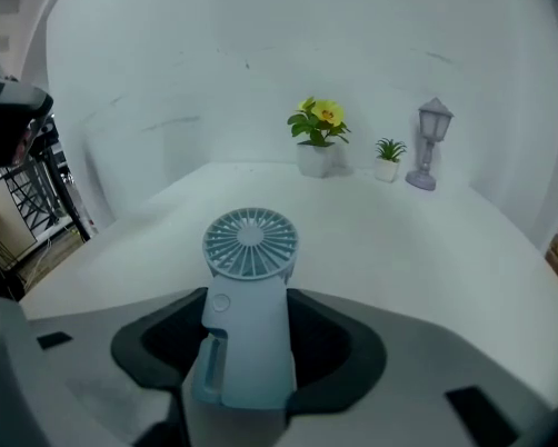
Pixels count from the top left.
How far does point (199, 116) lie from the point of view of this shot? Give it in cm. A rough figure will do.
around 38 centimeters

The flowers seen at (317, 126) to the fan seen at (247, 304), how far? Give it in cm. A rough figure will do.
around 29 centimeters

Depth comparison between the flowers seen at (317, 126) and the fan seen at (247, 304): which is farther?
the flowers

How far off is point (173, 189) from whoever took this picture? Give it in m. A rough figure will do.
around 0.31 meters

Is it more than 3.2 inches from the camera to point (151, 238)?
yes

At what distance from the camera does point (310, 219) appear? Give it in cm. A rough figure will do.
around 24 centimeters

